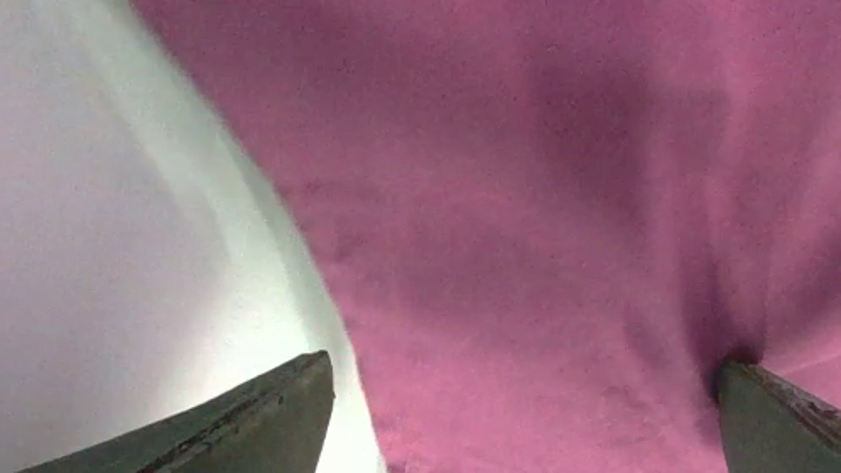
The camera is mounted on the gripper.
Q: Give the distance from the end effector fingertips to the cloth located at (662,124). Roughly is fine. Answer in a sentence.
A: The distance separating the cloth from the fingertips is 6 cm.
